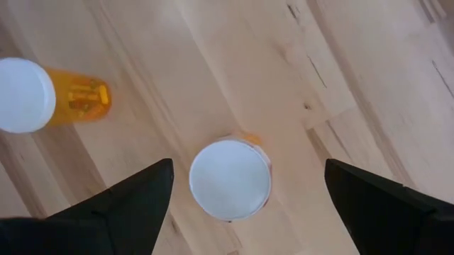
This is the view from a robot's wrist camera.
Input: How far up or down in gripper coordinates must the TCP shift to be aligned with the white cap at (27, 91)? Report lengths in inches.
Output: 1.1 in up.
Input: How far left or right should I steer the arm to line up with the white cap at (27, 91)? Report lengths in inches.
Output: 5.2 in to the left.
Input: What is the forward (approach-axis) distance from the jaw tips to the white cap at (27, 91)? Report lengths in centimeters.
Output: Around 3.9 cm.
